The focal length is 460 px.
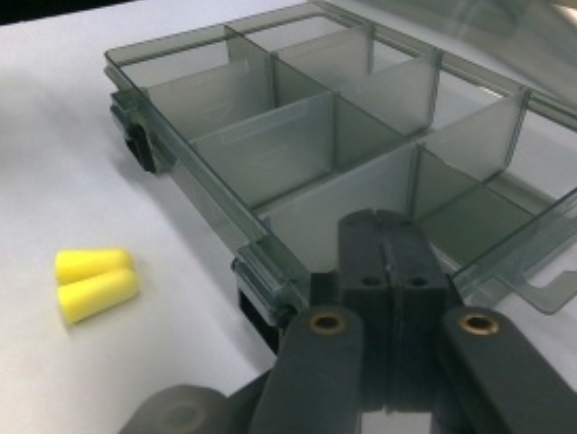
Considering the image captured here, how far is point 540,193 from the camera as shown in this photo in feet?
0.609

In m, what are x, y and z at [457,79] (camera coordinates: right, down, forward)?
(0.078, -0.063, 0.206)

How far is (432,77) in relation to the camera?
211 millimetres

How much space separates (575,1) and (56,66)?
4.642 feet

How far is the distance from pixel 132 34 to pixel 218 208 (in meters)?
0.272

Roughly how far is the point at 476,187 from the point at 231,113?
0.126 metres

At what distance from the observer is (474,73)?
19.8cm

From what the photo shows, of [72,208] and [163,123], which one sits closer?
[163,123]

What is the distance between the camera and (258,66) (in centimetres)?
21.7

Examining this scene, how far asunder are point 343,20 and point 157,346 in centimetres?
19.7

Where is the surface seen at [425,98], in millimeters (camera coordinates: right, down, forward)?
(66, -57, 215)

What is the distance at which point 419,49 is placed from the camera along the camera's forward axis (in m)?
0.219

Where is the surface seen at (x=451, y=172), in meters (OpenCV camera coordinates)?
(0.053, -0.014, 0.144)

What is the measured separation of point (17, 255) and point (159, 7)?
0.974ft

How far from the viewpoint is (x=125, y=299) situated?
162mm

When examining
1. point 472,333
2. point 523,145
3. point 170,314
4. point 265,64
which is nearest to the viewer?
point 472,333

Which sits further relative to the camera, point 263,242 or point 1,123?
point 1,123

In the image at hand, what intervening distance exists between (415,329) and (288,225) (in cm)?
6.6

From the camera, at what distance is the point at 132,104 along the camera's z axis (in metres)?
0.197

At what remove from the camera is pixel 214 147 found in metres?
0.169

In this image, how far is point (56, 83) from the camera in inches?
11.98

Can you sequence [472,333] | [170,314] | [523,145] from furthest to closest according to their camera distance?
[523,145]
[170,314]
[472,333]

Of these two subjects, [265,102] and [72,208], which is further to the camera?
[265,102]
